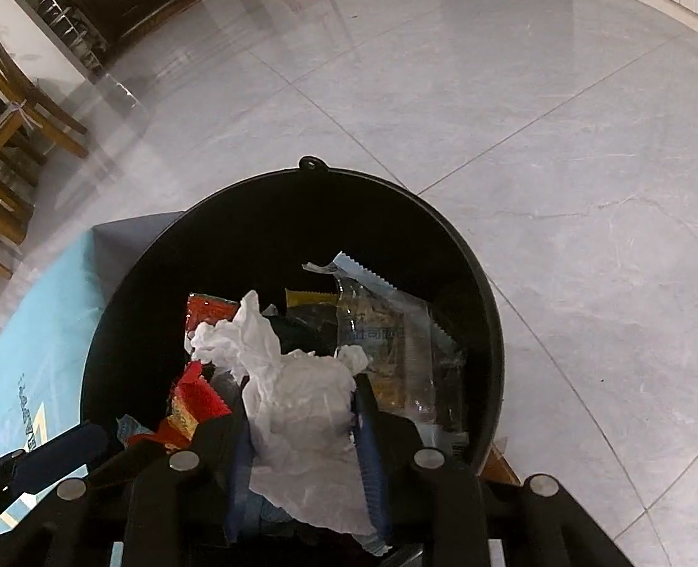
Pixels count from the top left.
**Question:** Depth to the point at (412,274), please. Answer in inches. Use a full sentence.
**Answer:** The point at (412,274) lies at roughly 8.2 in from the camera.

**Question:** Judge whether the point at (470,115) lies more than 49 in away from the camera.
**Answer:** no

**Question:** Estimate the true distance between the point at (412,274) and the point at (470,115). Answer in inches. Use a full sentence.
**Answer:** The vector from the point at (412,274) to the point at (470,115) has a length of 24.3 in.

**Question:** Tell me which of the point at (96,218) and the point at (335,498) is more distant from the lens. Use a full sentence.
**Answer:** Between the point at (335,498) and the point at (96,218), the one that lies farther from the camera is the point at (96,218).

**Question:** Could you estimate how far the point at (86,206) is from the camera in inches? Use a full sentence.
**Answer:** The distance between the camera and the point at (86,206) comes out to 42.1 in.

